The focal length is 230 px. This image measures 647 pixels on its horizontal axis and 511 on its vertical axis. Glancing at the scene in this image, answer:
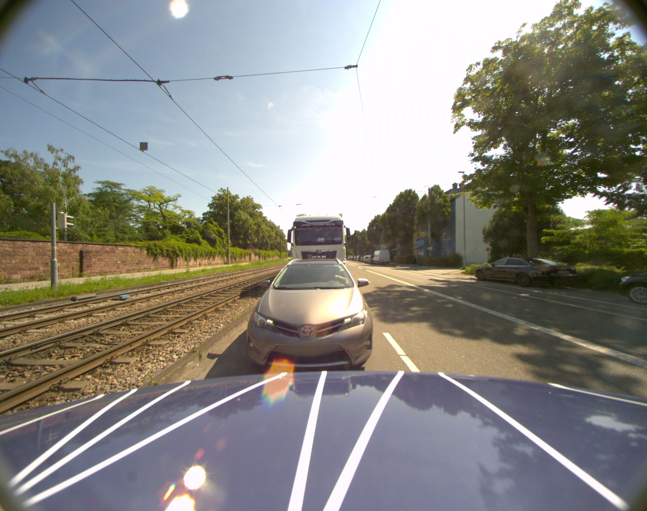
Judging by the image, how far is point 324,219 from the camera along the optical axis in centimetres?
1047

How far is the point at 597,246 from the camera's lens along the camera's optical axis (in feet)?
46.6

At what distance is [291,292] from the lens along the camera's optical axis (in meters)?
4.95

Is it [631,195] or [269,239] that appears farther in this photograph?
[269,239]

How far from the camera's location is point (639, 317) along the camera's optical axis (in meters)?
6.14

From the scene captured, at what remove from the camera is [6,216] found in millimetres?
25997

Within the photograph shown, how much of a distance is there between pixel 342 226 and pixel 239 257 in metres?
33.9

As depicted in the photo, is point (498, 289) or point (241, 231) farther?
point (241, 231)

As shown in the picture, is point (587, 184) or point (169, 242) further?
point (169, 242)

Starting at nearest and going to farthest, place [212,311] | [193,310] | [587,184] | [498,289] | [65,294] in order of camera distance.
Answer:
[212,311], [193,310], [65,294], [498,289], [587,184]

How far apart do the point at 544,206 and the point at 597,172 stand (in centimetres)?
437

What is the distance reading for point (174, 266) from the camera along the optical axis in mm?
21441

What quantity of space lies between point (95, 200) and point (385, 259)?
2673 inches

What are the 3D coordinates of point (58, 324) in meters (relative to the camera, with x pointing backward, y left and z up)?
(-5.36, 6.28, -1.56)

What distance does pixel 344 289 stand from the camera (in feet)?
14.8

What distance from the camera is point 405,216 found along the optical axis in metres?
40.8

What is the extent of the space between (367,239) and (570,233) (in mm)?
57449

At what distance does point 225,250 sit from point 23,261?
876 inches

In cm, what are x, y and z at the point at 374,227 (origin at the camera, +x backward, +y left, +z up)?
(-6169, -1338, 820)

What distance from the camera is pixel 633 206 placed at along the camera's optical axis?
20.1m

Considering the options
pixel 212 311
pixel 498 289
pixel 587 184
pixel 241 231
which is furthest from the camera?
pixel 241 231

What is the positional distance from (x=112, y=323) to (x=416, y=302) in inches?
345

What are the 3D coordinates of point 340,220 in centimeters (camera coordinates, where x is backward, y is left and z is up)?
(-1260, -86, 209)
